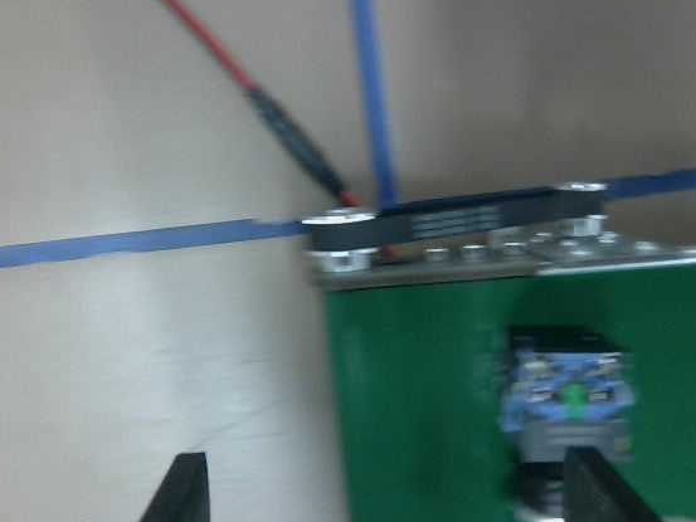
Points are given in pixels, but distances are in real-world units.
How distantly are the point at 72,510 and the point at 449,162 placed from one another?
25.8 centimetres

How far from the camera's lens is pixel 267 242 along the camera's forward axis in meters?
0.28

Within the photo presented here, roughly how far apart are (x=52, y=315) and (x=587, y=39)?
0.918 ft

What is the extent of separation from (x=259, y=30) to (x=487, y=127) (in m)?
0.11

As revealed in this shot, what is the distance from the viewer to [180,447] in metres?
0.29

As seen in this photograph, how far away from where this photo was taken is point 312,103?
10.33 inches

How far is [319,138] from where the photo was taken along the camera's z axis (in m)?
0.27

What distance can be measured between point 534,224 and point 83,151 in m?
0.20

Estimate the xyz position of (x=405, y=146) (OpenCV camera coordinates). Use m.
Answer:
(0.027, -0.053, 0.269)

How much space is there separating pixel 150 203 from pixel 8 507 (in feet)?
0.58

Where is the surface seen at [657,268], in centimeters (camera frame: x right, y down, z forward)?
(11.2, 0.3, 21.3)

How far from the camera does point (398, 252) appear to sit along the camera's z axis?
218 mm

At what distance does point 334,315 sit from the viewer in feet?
0.69

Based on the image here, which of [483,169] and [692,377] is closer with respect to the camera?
[692,377]

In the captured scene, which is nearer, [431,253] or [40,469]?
[431,253]

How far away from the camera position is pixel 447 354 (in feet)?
0.71

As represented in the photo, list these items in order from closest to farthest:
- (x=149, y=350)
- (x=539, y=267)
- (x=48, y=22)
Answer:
1. (x=539, y=267)
2. (x=48, y=22)
3. (x=149, y=350)

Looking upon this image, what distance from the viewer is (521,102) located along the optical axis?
0.879 ft

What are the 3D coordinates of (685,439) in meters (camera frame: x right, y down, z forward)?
(0.130, 0.069, 0.228)

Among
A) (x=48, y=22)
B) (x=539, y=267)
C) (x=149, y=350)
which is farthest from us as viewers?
(x=149, y=350)

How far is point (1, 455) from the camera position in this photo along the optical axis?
0.952ft

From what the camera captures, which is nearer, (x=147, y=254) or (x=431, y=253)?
(x=431, y=253)

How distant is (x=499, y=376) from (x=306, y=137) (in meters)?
0.13
